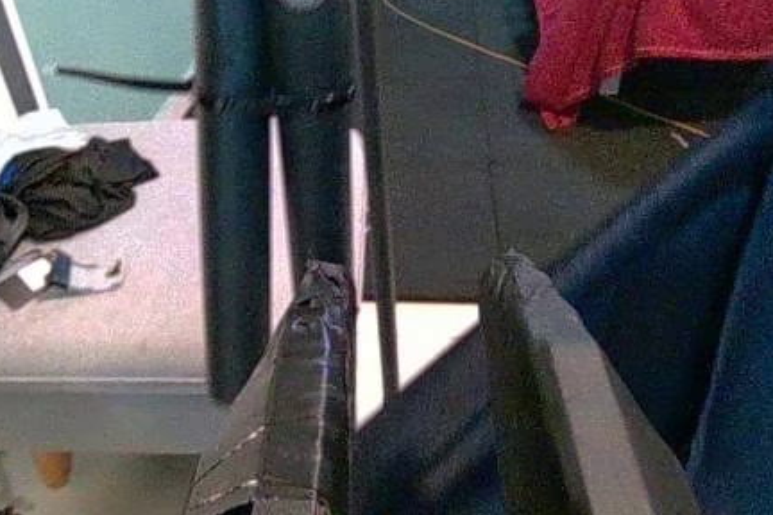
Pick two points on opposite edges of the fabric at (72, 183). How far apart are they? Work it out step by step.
Physical span ≈ 16.2 cm
Endpoints: (24, 202), (141, 157)
Span in pixels = √((141 − 24)² + (202 − 157)²) = 125 px
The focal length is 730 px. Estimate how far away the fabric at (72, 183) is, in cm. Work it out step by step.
Depth = focal length × physical span ÷ span in pixels = 730 × 16.2 ÷ 125 = 94.6 cm
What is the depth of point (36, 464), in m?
1.00
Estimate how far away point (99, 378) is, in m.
0.74
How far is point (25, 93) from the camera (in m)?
1.19
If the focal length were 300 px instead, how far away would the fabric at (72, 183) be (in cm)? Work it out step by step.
Depth = focal length × physical span ÷ span in pixels = 300 × 16.2 ÷ 125 = 38.9 cm
